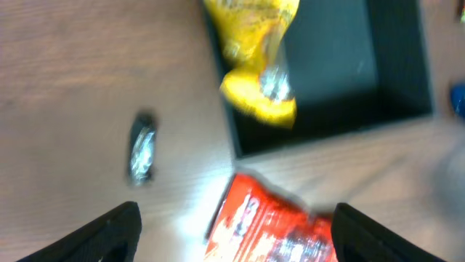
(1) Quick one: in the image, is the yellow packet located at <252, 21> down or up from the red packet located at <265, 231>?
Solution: up
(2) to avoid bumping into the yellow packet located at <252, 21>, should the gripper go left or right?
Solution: left
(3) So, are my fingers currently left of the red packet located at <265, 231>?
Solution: yes
